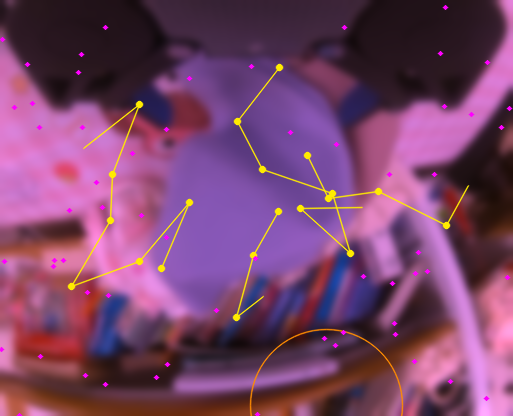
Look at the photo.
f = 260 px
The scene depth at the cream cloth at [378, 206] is 38.5 cm.
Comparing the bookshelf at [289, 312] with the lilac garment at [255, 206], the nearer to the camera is the lilac garment.
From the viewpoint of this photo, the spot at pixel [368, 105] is 9.9 cm away.
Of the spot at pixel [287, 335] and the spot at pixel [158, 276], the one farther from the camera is the spot at pixel [287, 335].
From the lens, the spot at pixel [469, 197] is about 51.8 cm away.
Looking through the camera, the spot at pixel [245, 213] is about 18.1 cm away.
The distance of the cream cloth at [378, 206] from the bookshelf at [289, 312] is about 23.0 cm.
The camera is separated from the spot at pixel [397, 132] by 24.7 cm.
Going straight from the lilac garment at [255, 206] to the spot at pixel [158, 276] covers 16.2 cm.
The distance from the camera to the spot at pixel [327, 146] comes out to 18.6 cm.
